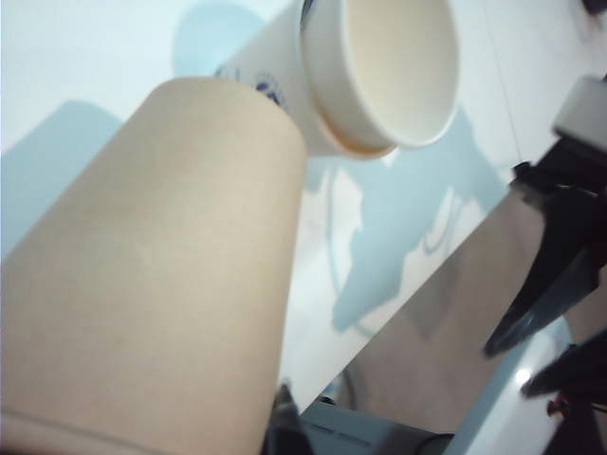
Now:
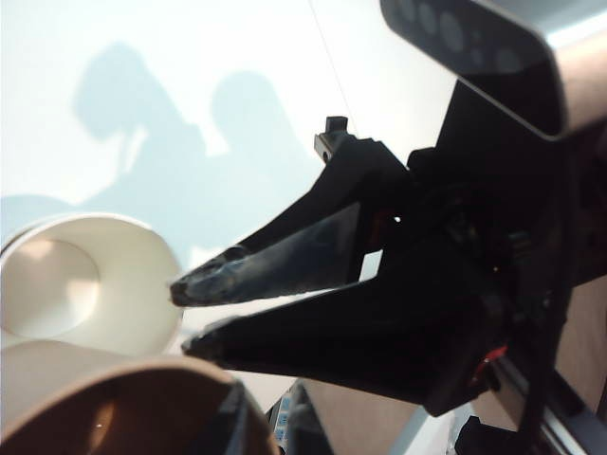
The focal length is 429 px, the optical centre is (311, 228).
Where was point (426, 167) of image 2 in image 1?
moved
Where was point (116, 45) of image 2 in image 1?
out of view
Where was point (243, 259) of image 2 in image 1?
moved
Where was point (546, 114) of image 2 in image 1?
moved
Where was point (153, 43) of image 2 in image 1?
out of view
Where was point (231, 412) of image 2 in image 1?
on the gripper
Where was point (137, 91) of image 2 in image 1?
out of view
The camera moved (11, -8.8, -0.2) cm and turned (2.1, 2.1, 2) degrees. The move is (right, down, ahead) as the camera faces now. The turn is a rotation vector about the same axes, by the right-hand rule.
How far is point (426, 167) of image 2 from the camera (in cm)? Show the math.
Same point in image 1: it moved, so can't triangulate
Estimated depth ≈ 16.1 cm
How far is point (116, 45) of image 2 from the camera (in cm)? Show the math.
Same point in image 1: out of view, so can't triangulate
Estimated depth ≈ 28.6 cm
